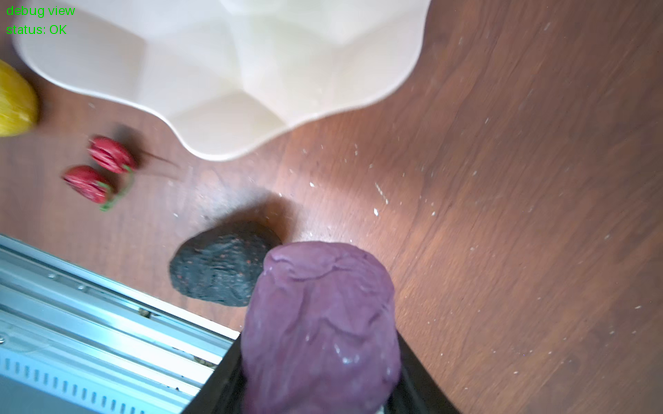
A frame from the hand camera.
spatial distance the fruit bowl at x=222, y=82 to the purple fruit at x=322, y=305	14.5 cm.
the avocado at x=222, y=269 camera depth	15.0 cm.
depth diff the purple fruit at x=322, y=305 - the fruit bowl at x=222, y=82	-8.3 cm.
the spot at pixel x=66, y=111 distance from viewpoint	18.2 cm.
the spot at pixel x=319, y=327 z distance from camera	6.3 cm.
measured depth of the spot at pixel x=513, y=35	15.7 cm.
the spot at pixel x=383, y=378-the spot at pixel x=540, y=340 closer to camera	The spot at pixel x=383, y=378.
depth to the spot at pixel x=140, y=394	25.0 cm.
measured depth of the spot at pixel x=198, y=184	19.2 cm.
